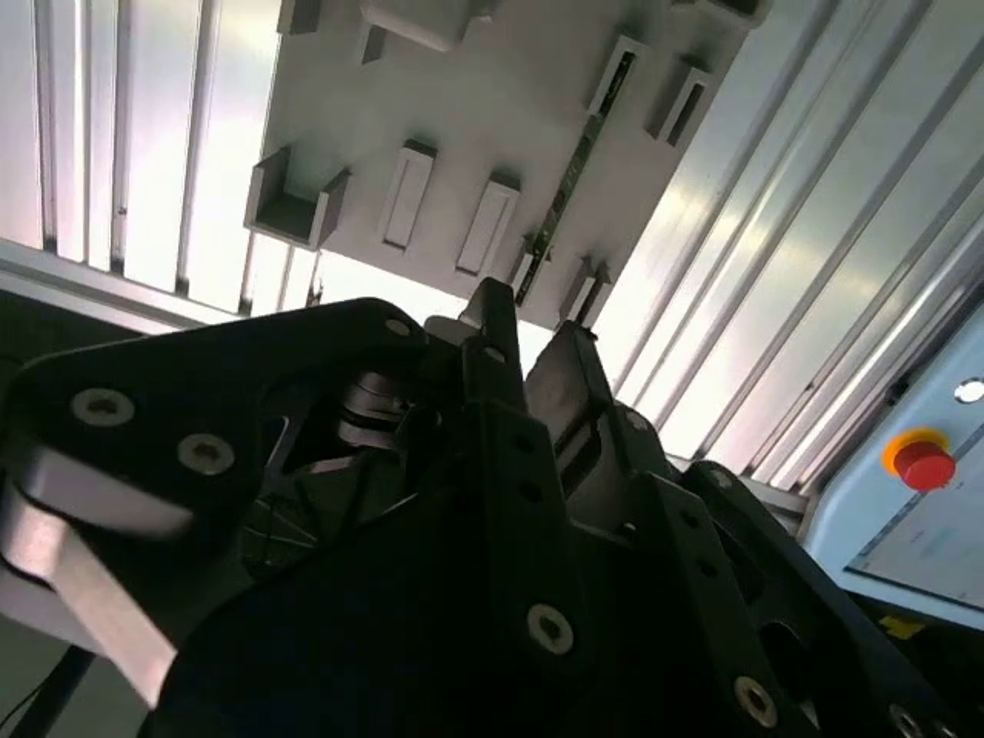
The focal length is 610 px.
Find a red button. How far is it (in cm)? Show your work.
Position in the image: (924, 465)
Edges: (904, 447), (942, 485)
Size in pixels = sqrt((942 - 904)^2 + (485 - 447)^2) = 54 px
Actual size ≈ 3.0 cm
Distance from the camera = focal length * actual size / size in pixels = 610 * 3.0 / 54 = 33.9 cm
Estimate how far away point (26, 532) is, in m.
0.070
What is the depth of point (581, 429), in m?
0.130
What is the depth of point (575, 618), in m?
0.068
